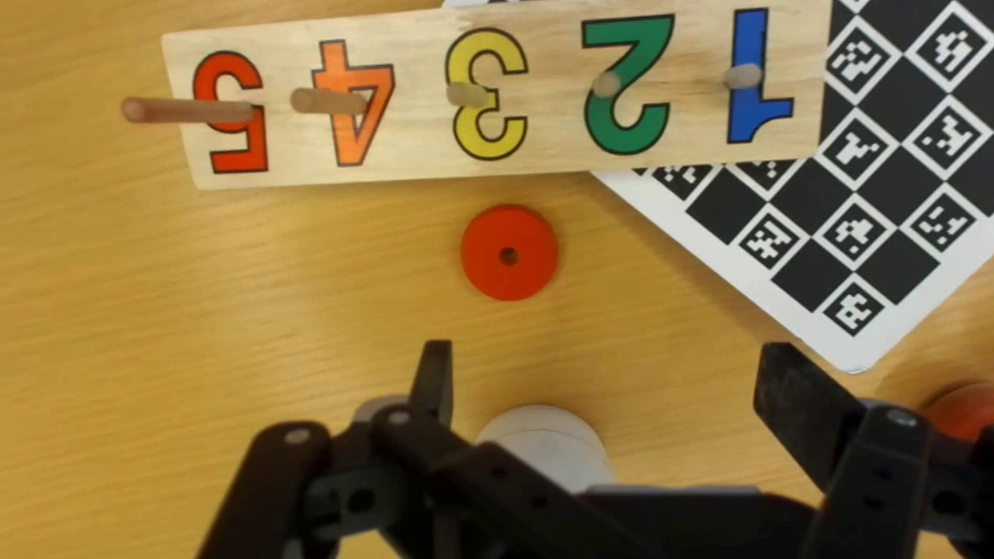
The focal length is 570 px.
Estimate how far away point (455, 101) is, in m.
0.173
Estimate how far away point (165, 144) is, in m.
0.216
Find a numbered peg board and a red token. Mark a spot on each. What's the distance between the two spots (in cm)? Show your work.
Numbered peg board: at (544, 94), depth ~ 18.4 cm
Red token: at (508, 237), depth ~ 21.1 cm
Difference across the image ~ 4.5 cm
Depth difference = 21.1 - 18.4 = 2.7 cm
Total distance = sqrt(difference across the image**2 + depth difference**2) = sqrt(4.5**2 + 2.7**2) = 5.2 cm
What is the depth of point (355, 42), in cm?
18.6
